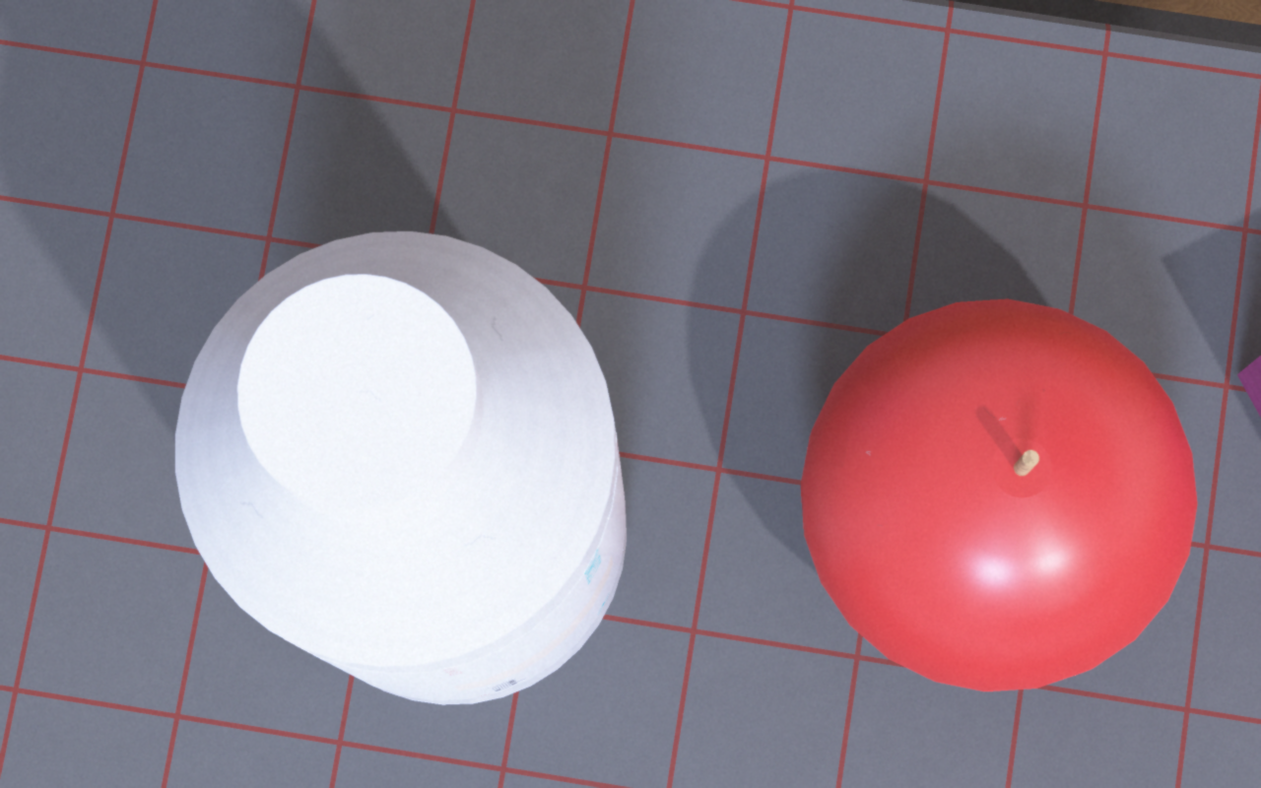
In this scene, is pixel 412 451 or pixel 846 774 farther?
pixel 846 774

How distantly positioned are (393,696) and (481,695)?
23mm

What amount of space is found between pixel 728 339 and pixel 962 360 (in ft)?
0.224

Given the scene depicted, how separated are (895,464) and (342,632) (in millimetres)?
100

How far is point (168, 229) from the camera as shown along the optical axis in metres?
0.464

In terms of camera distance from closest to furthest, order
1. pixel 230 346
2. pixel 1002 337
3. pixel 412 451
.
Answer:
1. pixel 412 451
2. pixel 230 346
3. pixel 1002 337

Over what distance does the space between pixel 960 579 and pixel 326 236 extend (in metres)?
0.142

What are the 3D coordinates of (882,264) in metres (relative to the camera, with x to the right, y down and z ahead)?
(0.047, -0.024, 0.461)

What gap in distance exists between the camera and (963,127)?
46.5cm

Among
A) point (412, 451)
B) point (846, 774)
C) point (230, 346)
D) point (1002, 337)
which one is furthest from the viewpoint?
point (846, 774)

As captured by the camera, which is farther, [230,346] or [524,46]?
[524,46]

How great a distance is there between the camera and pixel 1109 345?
409 mm

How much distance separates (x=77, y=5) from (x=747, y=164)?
13.1 cm

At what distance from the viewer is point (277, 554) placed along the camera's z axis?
33.9cm

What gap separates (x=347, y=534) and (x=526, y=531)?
0.026 metres

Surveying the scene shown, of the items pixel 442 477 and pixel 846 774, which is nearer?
pixel 442 477

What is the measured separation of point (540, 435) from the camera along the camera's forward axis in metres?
0.340

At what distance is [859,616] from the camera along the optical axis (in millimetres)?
411

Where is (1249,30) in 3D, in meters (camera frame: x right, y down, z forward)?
(0.321, -0.189, 1.288)

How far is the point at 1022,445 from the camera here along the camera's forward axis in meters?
0.393

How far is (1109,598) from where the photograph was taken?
1.304 ft

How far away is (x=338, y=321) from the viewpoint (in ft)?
1.030

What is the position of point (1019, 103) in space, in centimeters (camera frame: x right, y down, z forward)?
(7.3, -5.4, 46.6)
